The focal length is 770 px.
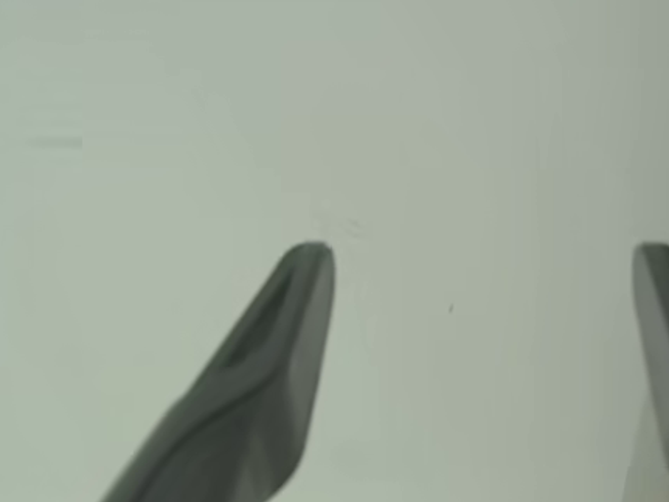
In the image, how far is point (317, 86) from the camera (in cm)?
64.2

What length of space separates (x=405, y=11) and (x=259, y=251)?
0.927 feet

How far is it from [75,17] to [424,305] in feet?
1.318

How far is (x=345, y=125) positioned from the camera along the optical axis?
660 millimetres

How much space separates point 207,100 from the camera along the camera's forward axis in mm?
668

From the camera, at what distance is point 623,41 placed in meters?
0.565

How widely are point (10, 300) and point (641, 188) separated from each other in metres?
0.641

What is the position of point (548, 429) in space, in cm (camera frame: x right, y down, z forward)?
(24.7, 20.7, 86.2)

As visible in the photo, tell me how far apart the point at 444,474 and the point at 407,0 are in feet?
1.965

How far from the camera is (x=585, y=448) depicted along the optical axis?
87.4cm

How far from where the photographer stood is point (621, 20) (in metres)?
0.556

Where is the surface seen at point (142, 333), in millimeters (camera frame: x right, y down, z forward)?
(-197, 85, 853)

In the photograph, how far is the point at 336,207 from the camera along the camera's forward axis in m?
0.715

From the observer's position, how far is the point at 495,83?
0.609m

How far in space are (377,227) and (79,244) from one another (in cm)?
29.1

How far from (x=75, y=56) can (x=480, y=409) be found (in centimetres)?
54.0

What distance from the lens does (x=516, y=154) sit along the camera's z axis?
2.121 ft

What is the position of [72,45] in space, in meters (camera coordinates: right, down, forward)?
(-0.209, -0.168, 0.658)
